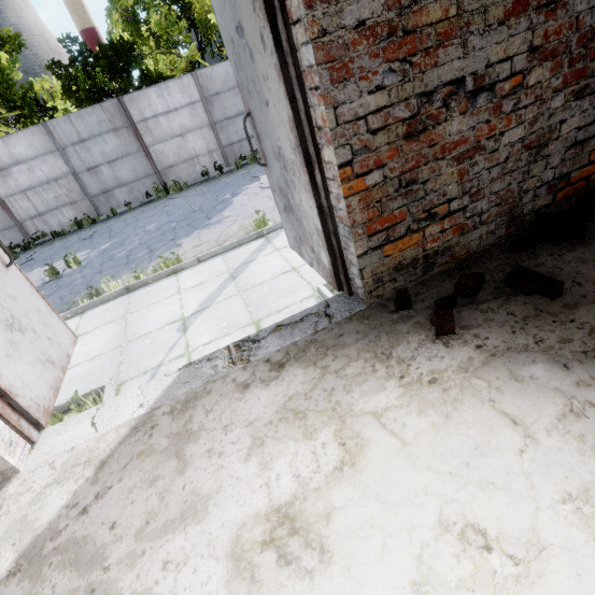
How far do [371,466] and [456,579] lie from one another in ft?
1.53

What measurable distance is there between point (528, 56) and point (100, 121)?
15.3m

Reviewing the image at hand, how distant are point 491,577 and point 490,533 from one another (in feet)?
0.43

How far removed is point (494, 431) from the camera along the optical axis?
1.46 metres

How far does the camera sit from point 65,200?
45.8 ft

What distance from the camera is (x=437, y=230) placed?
2.35m

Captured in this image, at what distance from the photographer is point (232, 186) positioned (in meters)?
12.4

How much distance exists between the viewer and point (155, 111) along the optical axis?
13590 millimetres

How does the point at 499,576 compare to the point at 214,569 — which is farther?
the point at 214,569

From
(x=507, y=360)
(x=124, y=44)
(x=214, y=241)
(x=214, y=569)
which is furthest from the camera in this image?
(x=124, y=44)

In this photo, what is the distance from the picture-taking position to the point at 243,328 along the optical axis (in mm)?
4807

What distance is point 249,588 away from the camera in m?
1.23

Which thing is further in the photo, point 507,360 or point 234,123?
point 234,123

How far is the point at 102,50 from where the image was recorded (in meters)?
16.1

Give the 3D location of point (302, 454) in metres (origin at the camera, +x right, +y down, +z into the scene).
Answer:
(0.02, 0.75, 1.62)

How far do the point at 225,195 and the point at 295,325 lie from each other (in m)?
10.2

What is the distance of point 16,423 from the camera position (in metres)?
2.14

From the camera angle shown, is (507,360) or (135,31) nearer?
(507,360)

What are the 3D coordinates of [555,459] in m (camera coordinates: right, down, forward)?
(0.99, 0.62, 1.30)

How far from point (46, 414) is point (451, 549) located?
2.59 m

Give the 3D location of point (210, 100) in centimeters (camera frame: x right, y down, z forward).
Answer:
(-353, -794, 1414)

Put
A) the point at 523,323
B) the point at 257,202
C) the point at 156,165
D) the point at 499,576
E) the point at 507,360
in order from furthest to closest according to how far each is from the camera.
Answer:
the point at 156,165 → the point at 257,202 → the point at 523,323 → the point at 507,360 → the point at 499,576

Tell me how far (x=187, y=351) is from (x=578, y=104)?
4600 mm
